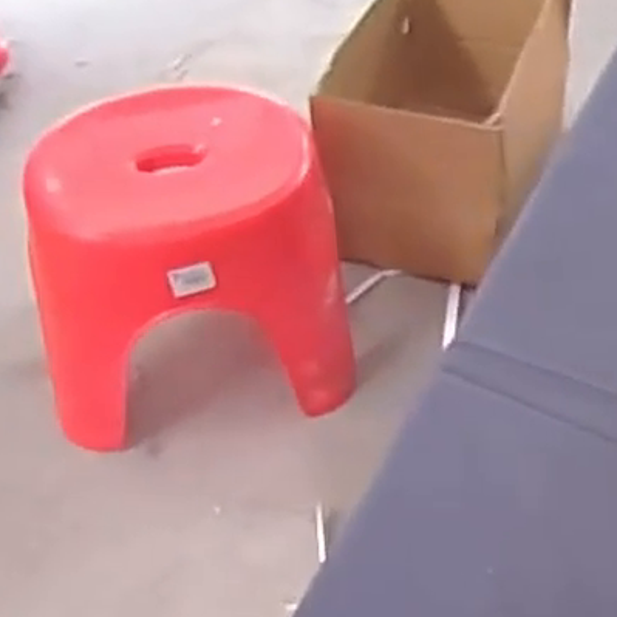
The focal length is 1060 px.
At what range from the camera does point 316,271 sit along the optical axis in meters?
1.11

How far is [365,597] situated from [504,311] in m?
0.19

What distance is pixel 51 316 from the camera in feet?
3.54

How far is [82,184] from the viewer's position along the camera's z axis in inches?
41.75

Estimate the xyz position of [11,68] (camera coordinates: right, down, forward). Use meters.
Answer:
(-0.478, -0.386, 1.688)

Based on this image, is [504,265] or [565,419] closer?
[565,419]

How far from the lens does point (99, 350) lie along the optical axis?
42.43 inches

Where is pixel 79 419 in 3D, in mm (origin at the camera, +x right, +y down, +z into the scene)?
(-237, 115, 1091)

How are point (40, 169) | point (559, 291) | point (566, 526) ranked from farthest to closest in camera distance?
point (40, 169), point (559, 291), point (566, 526)

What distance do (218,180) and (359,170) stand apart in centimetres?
22.3

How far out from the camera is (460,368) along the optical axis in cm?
54.6

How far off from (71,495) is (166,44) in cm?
98.4

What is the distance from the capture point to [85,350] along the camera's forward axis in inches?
42.47

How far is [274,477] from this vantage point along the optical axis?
1.10 metres

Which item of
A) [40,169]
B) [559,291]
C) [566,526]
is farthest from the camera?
[40,169]

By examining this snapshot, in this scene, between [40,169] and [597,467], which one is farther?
[40,169]

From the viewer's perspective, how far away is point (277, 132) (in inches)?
42.66

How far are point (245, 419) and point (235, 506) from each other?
0.312 ft

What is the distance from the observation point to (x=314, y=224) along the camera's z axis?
3.609 ft

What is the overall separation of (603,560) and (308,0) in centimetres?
151.5

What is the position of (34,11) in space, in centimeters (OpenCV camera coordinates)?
(-47.8, -51.8, 183.3)

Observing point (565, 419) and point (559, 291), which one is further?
point (559, 291)

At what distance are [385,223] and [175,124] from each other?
1.040 feet
